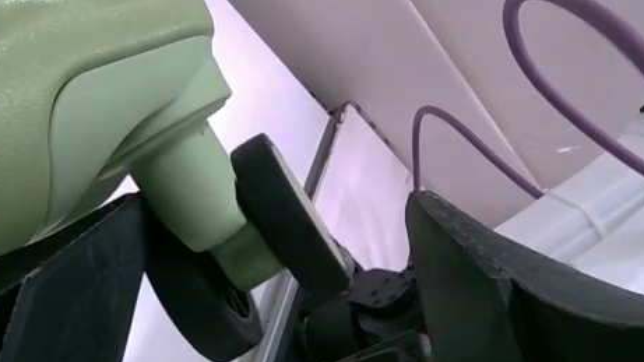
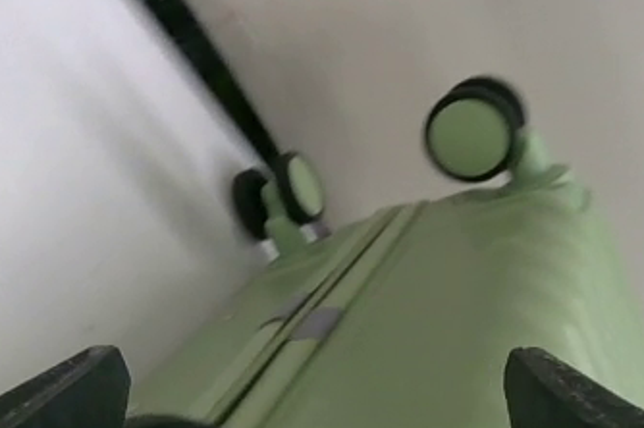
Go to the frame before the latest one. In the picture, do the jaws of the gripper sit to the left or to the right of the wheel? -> Right.
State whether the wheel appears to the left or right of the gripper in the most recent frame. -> Right.
